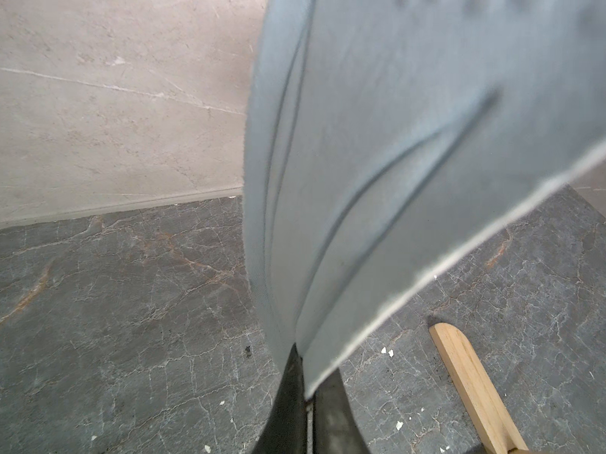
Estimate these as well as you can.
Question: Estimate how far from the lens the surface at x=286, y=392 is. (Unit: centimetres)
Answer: Approximately 6.9 centimetres.

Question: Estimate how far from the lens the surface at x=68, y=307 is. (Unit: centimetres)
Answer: Approximately 23.6 centimetres.

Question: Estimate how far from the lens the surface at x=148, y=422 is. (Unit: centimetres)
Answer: Approximately 20.1 centimetres.

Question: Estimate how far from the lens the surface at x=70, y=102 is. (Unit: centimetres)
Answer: Approximately 22.1 centimetres.

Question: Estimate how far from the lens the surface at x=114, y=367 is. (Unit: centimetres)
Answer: Approximately 21.7 centimetres.

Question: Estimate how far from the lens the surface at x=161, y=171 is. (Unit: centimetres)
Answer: Approximately 29.9 centimetres.

